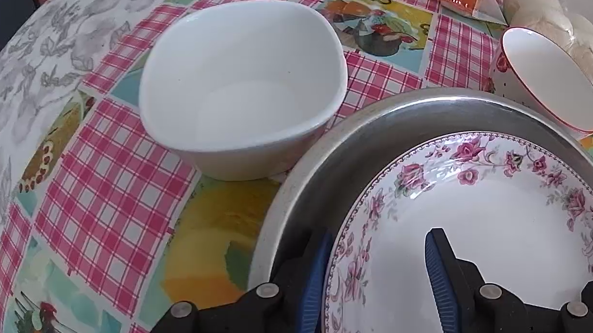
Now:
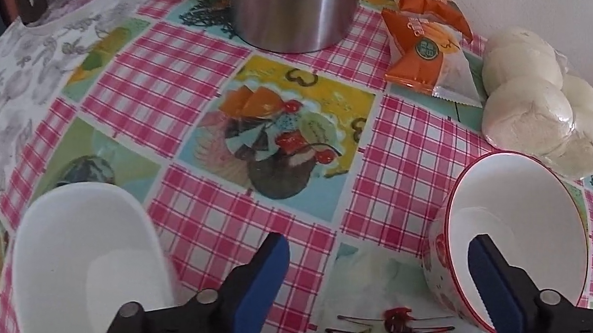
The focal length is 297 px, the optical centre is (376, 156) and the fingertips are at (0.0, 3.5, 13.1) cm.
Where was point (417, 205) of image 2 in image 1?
[473, 74]
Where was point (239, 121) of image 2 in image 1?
[341, 15]
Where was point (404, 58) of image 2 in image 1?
out of view
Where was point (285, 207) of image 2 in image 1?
[385, 61]
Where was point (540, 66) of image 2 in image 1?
out of view
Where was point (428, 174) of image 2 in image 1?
[477, 59]
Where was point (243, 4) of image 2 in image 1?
out of view
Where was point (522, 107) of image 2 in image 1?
[536, 19]
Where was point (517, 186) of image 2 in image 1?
[540, 58]
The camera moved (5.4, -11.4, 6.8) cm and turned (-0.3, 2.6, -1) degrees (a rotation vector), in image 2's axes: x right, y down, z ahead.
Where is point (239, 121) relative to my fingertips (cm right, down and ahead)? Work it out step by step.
Match in image 1: (341, 15)
Lens distortion: too large to triangulate
Estimated depth ≈ 19.4 cm
Right of the camera ≈ -9.8 cm
Down from the camera ≈ -2.5 cm
From the fingertips = (right, down, depth) - fingertips = (-9.8, -2.5, 19.4) - (0.0, 3.5, 13.1) = (-9.8, -6.0, 6.3) cm
Between the fingers? no
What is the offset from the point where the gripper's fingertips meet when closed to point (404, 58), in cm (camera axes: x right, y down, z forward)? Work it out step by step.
Match in image 1: out of view, so can't triangulate
Estimated depth ≈ 22.8 cm
Right of the camera ≈ 2.3 cm
Down from the camera ≈ -7.9 cm
From the fingertips = (right, down, depth) - fingertips = (2.3, -7.9, 22.8) - (0.0, 3.5, 13.1) = (2.3, -11.4, 9.7) cm
Between the fingers? no
